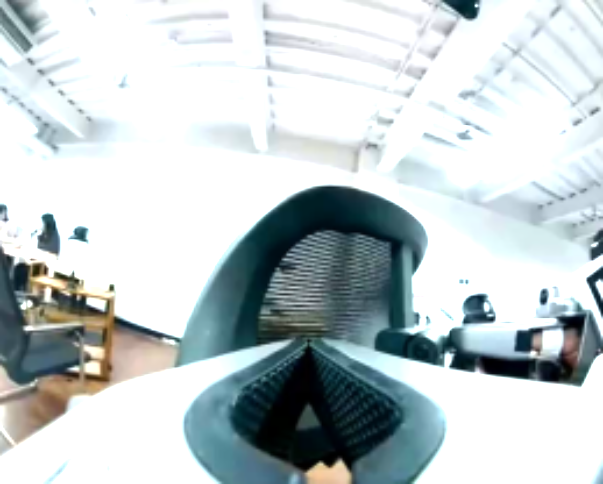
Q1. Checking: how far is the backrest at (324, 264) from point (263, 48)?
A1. 2.17m.

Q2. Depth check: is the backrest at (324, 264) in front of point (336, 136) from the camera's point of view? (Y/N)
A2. Y.

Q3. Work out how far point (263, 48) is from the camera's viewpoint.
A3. 1.46m.

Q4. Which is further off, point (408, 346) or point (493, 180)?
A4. Point (493, 180).

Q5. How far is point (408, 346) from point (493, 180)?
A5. 3.89m.

